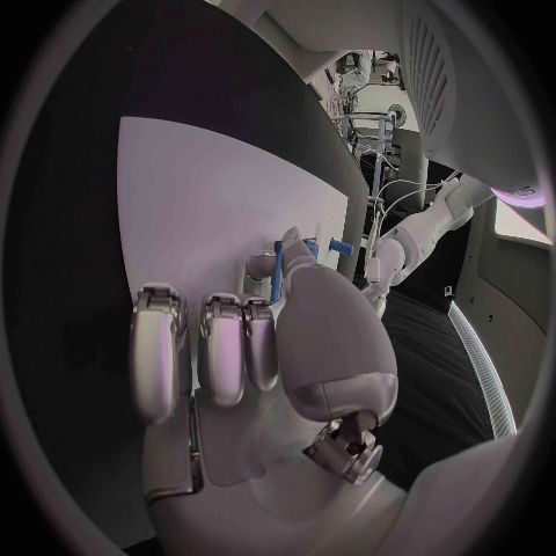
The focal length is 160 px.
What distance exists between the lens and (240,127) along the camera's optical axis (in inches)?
3.92

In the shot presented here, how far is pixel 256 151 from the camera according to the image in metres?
0.117

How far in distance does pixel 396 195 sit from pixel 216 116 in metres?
1.564

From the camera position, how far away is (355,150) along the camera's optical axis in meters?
1.238

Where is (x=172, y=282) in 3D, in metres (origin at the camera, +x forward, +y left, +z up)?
(0.091, 0.068, -0.003)

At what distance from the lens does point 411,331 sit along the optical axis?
4.595 ft

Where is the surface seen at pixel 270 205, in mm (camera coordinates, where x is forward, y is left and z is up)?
(147, 3, 56)

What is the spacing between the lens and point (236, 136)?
0.100 metres

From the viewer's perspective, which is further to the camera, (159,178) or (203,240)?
(203,240)

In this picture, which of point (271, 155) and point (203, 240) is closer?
point (203, 240)

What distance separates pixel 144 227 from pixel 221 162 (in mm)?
64

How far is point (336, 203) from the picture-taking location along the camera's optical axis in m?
0.283

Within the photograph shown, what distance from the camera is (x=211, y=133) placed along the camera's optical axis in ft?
0.277

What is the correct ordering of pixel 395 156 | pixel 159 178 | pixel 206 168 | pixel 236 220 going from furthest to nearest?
pixel 395 156
pixel 236 220
pixel 206 168
pixel 159 178

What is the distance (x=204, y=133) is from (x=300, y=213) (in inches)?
5.38

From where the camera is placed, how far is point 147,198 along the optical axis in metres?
0.067

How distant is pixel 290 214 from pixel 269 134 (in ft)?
0.247

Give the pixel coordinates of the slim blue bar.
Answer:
(278,270)
